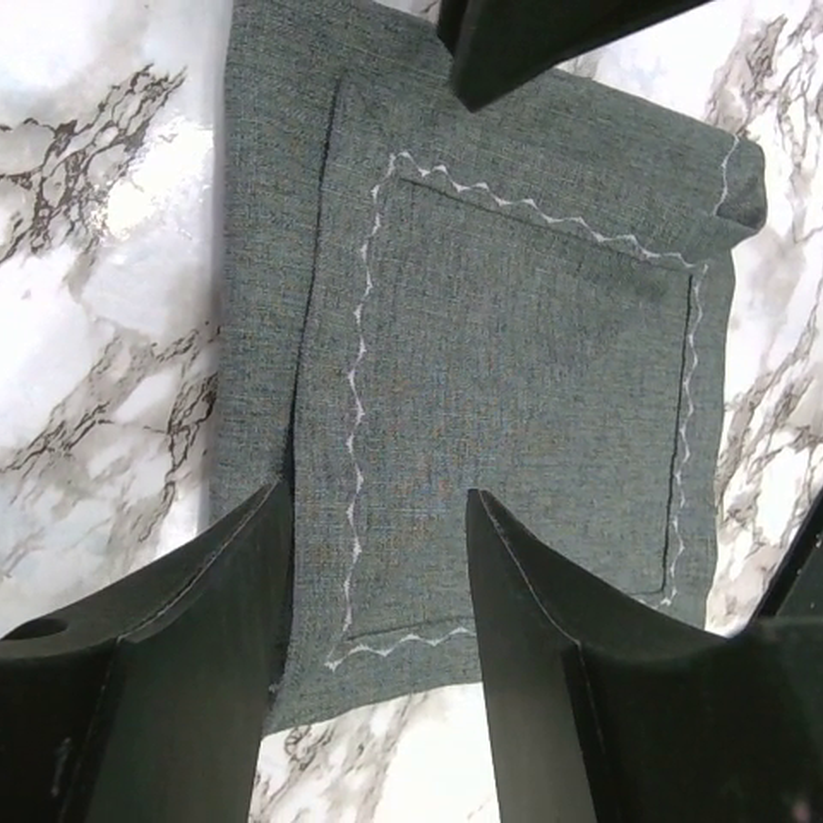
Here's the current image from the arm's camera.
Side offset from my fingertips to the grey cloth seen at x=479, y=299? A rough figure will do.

right: 37mm

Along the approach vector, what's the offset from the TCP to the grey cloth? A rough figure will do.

126mm

